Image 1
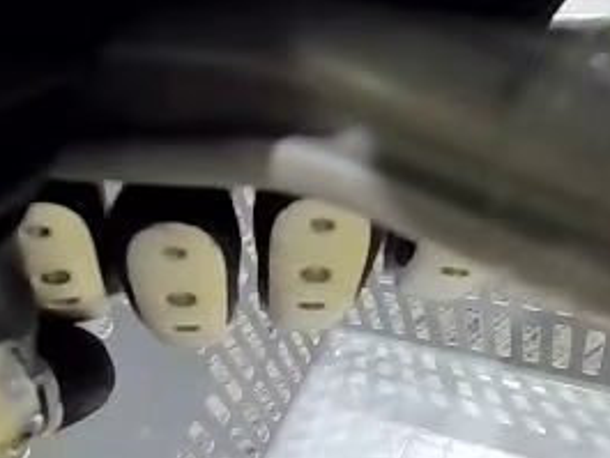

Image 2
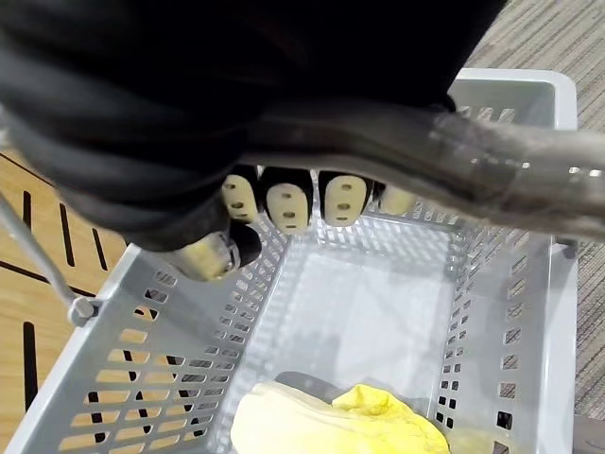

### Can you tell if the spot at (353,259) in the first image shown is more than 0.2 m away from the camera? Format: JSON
{"result": false}

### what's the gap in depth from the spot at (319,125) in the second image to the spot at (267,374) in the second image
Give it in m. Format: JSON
{"result_m": 0.273}

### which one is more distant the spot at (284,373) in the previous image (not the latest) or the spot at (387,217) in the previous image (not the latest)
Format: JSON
{"result": "spot at (284,373) in the previous image (not the latest)"}

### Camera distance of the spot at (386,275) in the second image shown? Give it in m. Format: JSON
{"result_m": 0.355}

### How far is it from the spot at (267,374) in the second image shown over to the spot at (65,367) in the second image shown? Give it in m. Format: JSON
{"result_m": 0.210}

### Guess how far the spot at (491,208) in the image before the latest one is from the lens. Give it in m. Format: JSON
{"result_m": 0.064}

